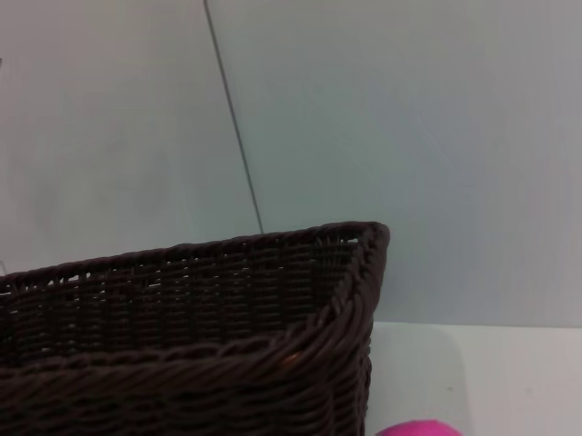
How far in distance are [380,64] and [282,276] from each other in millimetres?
182

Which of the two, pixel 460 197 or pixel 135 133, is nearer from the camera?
pixel 460 197

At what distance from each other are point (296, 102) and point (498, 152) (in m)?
0.15

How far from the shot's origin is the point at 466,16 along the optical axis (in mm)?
339

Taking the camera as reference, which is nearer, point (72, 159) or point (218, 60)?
point (218, 60)

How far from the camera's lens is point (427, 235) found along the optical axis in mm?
420

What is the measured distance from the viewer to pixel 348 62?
0.38 meters

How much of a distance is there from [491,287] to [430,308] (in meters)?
0.06

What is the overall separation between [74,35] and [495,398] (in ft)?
1.46

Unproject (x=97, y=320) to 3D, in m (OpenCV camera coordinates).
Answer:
(-0.177, 0.090, 0.493)

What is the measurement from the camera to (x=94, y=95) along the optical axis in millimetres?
504

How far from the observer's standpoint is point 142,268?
18.75 inches

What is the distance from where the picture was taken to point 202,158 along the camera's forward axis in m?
0.48

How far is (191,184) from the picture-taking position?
0.50 metres

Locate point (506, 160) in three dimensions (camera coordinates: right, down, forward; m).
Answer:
(0.139, -0.039, 0.369)

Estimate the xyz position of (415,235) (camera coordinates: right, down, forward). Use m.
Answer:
(0.091, 0.013, 0.425)

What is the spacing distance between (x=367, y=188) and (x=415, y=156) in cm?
4.6

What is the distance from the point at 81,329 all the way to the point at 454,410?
327mm

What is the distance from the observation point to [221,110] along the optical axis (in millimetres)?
451

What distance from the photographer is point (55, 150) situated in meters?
0.56
